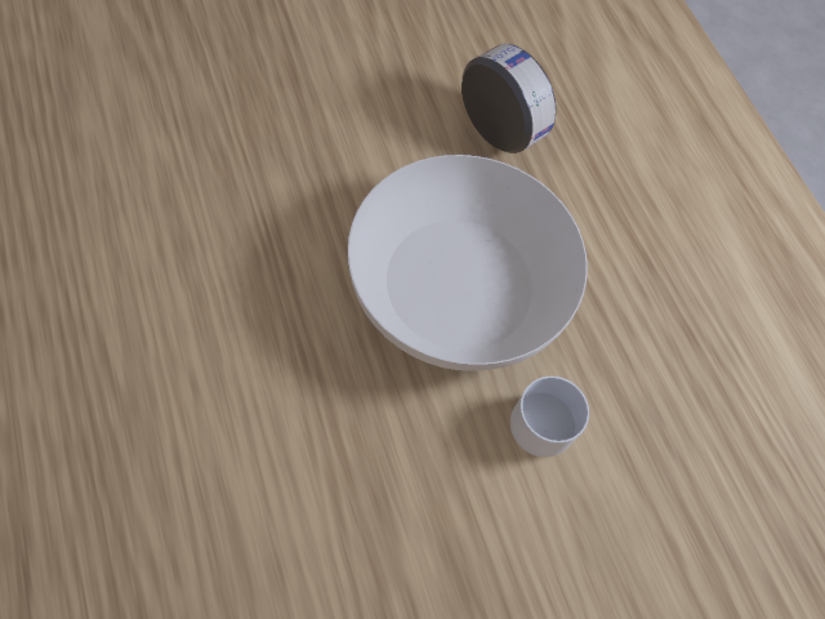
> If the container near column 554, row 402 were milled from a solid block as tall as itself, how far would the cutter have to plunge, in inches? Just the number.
1.3
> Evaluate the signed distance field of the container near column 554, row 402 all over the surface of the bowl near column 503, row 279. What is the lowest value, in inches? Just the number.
0.6
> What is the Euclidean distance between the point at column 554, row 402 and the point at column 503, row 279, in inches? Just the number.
4.2
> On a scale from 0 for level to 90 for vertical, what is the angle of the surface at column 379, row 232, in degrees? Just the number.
43
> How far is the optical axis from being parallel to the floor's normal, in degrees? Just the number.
27
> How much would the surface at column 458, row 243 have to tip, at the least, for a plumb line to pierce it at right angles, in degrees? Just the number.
0
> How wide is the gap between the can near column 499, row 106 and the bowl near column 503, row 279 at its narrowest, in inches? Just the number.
1.5
